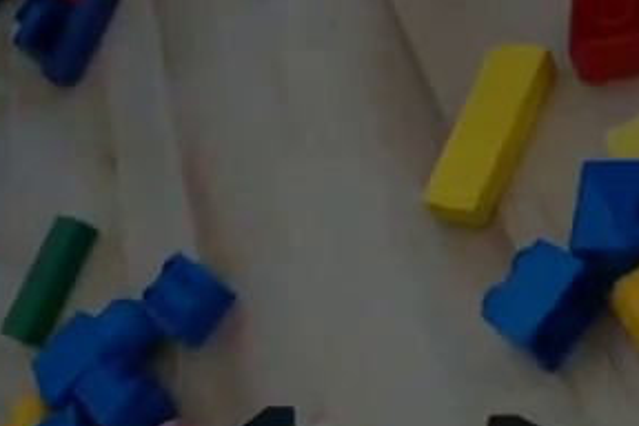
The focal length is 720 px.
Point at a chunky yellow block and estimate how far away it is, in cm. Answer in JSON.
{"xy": [509, 89], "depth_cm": 28.2}
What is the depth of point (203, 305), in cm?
32.6
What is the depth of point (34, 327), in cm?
39.7
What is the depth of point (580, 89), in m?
0.28
